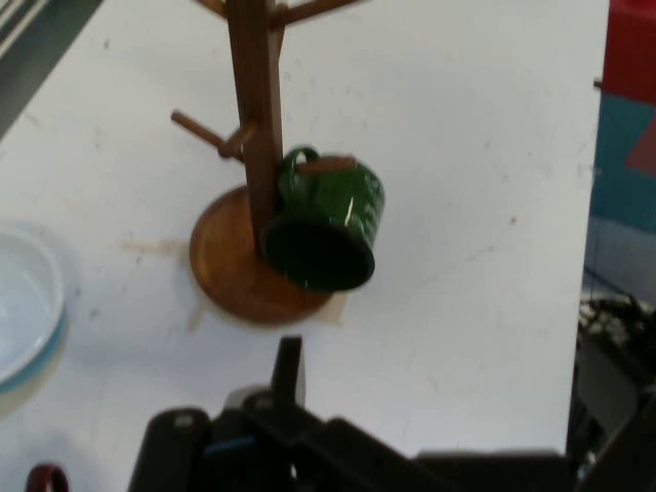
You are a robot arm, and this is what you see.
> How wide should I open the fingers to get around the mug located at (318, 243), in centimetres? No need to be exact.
7 centimetres.
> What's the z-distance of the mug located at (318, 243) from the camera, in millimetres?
489 millimetres.
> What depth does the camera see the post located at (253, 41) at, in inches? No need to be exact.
14 inches.
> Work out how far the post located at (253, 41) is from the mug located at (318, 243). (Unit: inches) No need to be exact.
7 inches.
